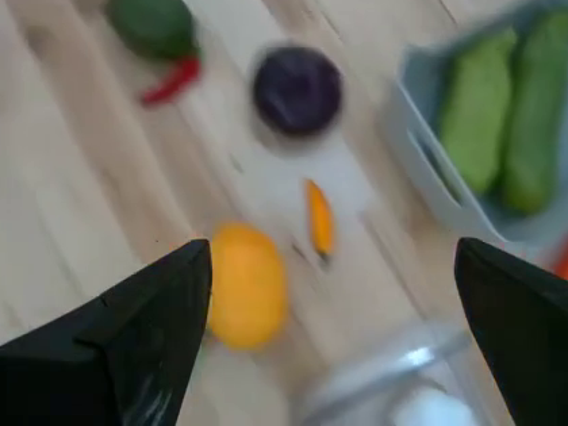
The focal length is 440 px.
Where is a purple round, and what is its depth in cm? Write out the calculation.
Position in the image: (298, 88)
Opposite edges: (296, 46), (296, 137)
Size in the image = 137 − 46 = 91 px
Real size ≈ 6.0 cm
Depth = focal length × real size ÷ size in the image = 440 × 6.0 ÷ 91 = 29.0 cm
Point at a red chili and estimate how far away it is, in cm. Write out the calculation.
Position in the image: (173, 75)
Opposite edges: (149, 106), (199, 59)
Size in the image = √((199 − 149)² + (106 − 59)²) = 69 px
Real size ≈ 5.2 cm
Depth = focal length × real size ÷ size in the image = 440 × 5.2 ÷ 69 = 33.2 cm
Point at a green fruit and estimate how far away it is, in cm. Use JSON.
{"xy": [149, 14], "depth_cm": 29.6}
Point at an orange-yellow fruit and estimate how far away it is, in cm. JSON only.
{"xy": [248, 283], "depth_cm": 26.2}
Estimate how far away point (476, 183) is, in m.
0.292
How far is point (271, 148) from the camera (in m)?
0.330
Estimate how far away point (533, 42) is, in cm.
32.1
